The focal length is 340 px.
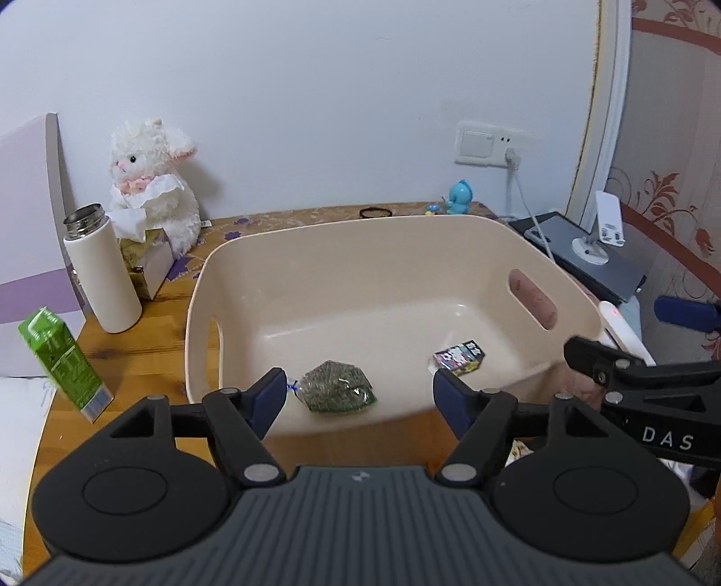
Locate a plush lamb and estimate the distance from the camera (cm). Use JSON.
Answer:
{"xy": [153, 180], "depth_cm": 41.1}

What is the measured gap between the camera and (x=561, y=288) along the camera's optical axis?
0.866 ft

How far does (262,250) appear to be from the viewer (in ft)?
0.990

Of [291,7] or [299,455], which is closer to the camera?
[299,455]

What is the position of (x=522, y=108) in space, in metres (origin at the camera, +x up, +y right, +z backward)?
(0.406, 0.354, -0.600)

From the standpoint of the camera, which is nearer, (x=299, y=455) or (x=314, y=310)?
(x=299, y=455)

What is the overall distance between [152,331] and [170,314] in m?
0.033

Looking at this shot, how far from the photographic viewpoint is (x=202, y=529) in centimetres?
4.1

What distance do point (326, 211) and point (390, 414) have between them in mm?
523

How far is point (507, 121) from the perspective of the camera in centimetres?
61.3

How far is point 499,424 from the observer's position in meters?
0.078

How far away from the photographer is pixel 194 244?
50.5 centimetres

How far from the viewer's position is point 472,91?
557 mm

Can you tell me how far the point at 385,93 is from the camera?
53.1cm

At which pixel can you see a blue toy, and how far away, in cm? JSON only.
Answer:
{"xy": [460, 196], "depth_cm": 60.4}

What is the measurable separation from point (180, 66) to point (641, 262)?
42.42 inches

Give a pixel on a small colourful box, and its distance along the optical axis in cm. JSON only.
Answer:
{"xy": [460, 357], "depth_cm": 30.6}

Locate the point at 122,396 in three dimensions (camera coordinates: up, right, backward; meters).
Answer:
(-0.108, -0.249, -0.272)

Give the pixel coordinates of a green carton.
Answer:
(63,361)

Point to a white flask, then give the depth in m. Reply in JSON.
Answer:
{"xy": [102, 271], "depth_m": 0.295}

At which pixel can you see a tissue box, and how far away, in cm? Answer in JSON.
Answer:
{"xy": [144, 262], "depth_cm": 37.6}

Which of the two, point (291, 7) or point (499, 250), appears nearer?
point (499, 250)

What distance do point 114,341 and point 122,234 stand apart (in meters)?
0.147
